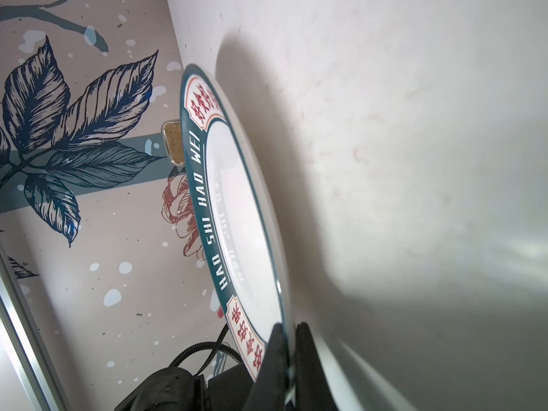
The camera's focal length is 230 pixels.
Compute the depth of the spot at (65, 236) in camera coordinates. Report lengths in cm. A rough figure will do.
46 centimeters
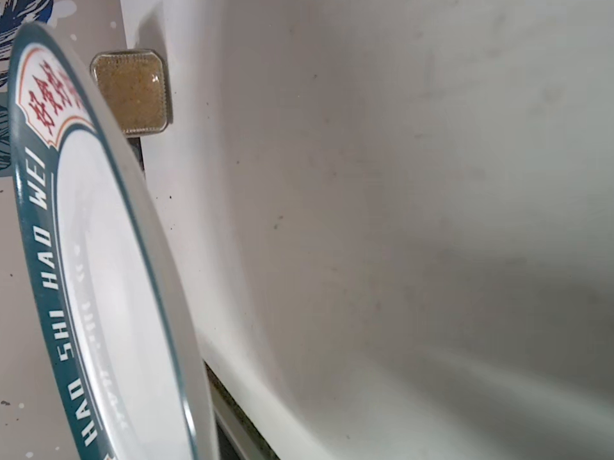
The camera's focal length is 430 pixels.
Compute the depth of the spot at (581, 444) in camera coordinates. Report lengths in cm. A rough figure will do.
9 centimeters
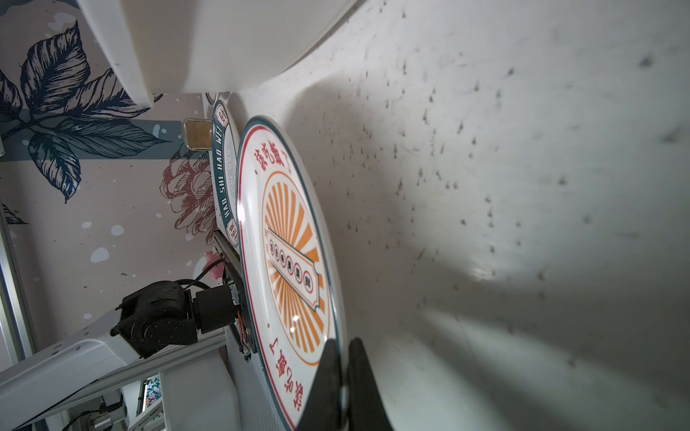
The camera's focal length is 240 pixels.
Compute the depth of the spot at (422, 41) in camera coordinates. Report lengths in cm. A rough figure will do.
8 centimeters
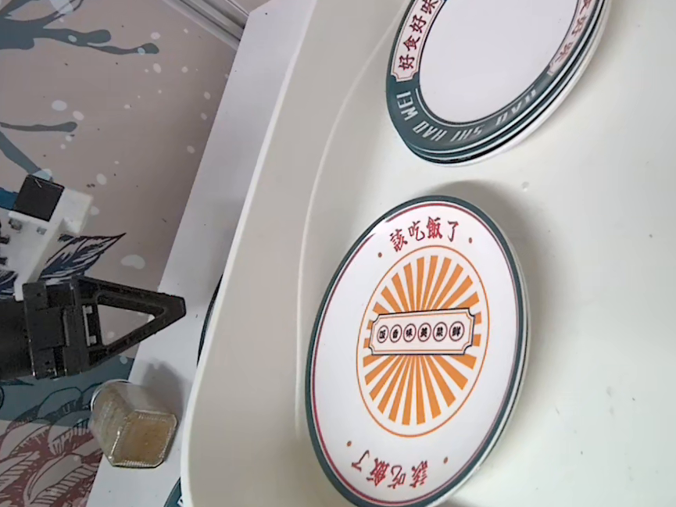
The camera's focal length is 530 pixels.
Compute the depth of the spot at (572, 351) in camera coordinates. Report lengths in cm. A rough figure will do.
25 centimeters
